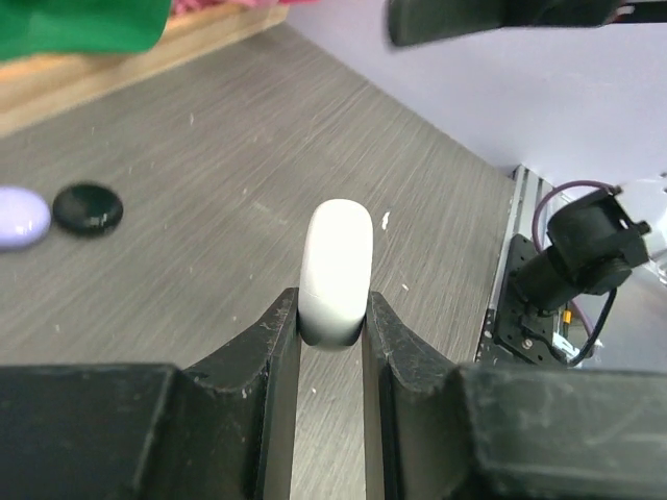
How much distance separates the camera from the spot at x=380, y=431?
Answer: 7.6 cm.
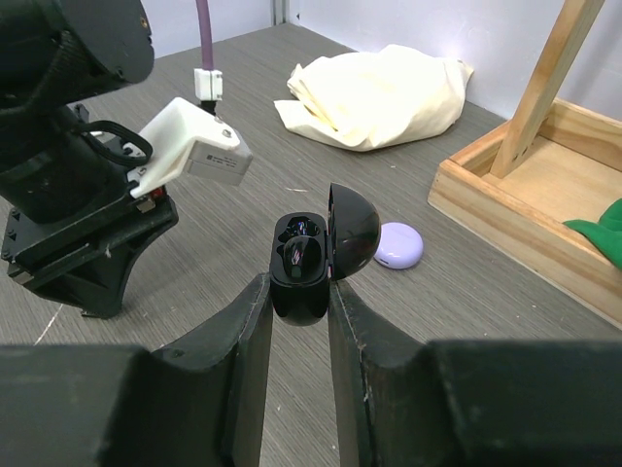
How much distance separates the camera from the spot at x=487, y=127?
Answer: 52.1 cm.
